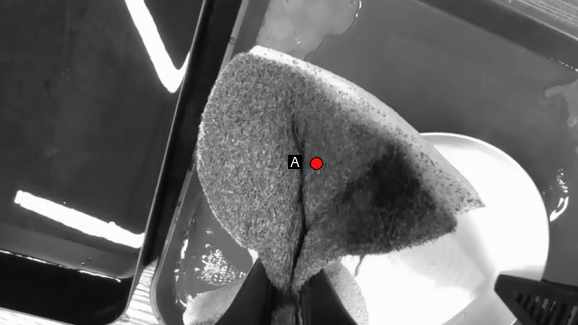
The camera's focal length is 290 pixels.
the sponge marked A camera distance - 7.8 cm
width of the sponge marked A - 6.4 cm
